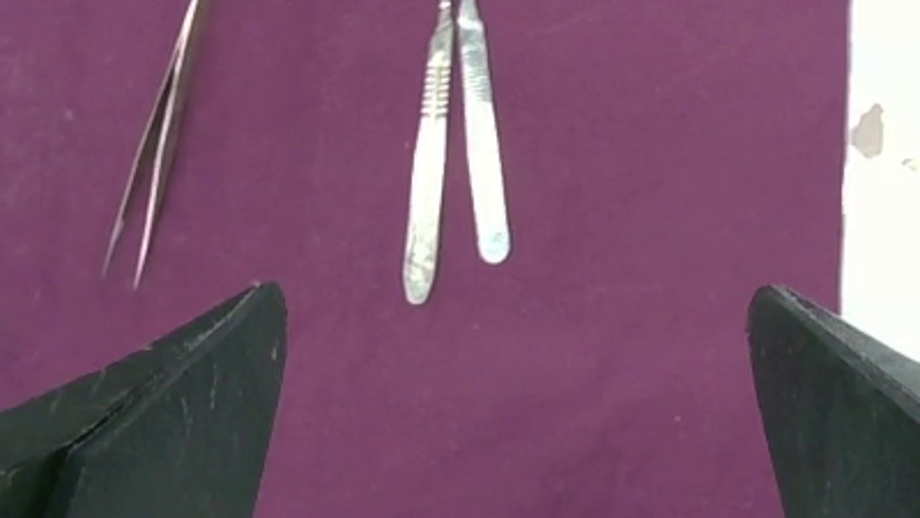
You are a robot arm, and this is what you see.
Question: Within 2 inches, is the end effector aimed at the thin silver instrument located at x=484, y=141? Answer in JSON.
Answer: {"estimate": false}

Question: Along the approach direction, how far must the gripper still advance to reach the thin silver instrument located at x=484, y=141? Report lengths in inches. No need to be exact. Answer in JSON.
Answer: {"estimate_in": 6}

